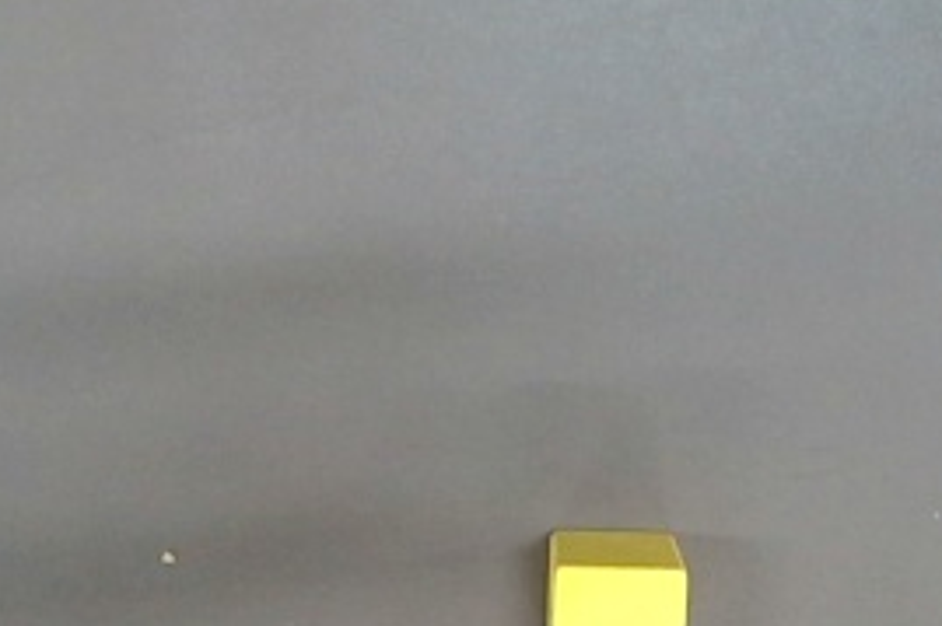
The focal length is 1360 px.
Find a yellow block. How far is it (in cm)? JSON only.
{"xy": [618, 582], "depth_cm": 50.9}
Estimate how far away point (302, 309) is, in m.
0.53
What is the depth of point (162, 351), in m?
0.54
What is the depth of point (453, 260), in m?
0.53
